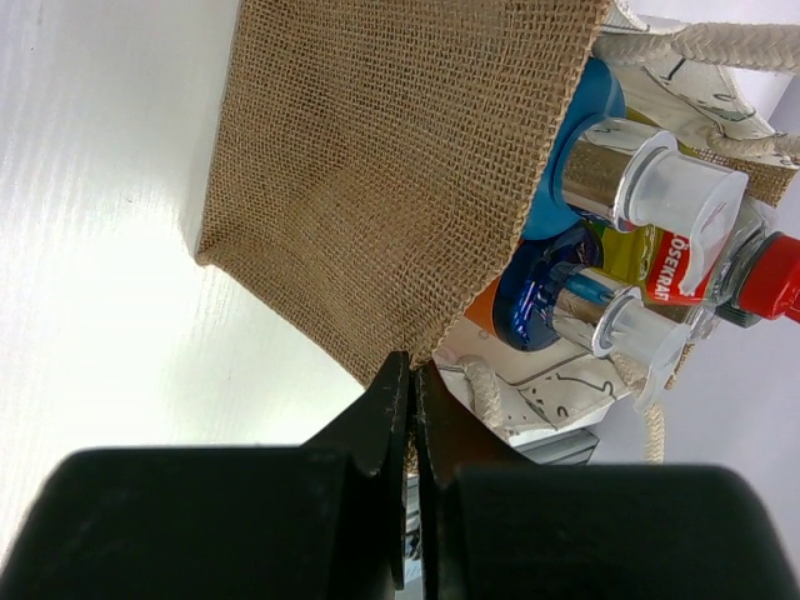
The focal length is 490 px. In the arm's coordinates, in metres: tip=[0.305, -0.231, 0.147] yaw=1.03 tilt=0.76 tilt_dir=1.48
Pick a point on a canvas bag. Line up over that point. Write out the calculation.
Canvas bag: at (375, 163)
Going straight down, the gripper lands at: (229, 227)
Gap right in the image: about 0.009 m
Gap up in the image: about 0.055 m
Image right, in the arm's axes = (cos(yaw), sin(yaw)) = (cos(1.03), sin(1.03)) = (0.515, 0.857)
Image up, in the arm's axes = (-sin(yaw), cos(yaw)) = (-0.857, 0.515)
Move = gap right * image right + gap up * image up = 0.009 * (0.515, 0.857) + 0.055 * (-0.857, 0.515) = (-0.042, 0.036) m
New position = tip + move = (0.305, -0.231) + (-0.042, 0.036) = (0.263, -0.195) m
Distance to move = sqrt((-0.042)^2 + 0.036^2) = 0.055 m
Lined up before moving (within 0.02 m)? 0.055 >= 0.02, so no
